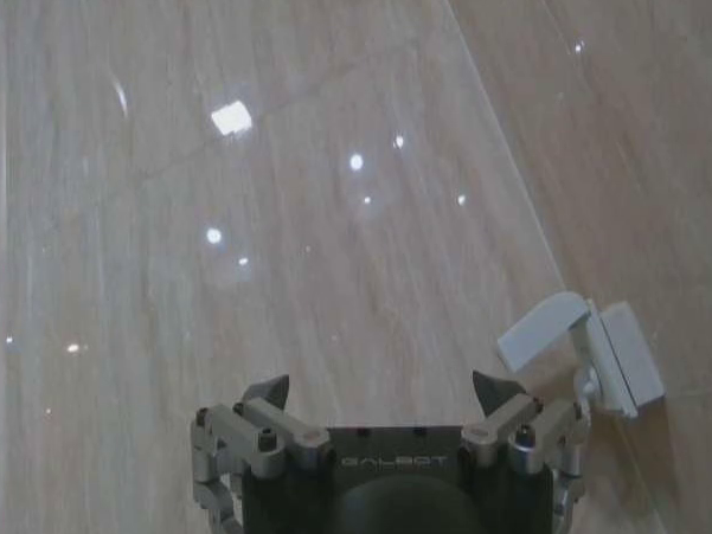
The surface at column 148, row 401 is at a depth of 65.5cm.
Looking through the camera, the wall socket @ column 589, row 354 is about 45.8cm away.
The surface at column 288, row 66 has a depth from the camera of 81.2cm.
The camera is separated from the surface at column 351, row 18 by 81.2cm.
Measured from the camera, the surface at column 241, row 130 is 78.9cm away.
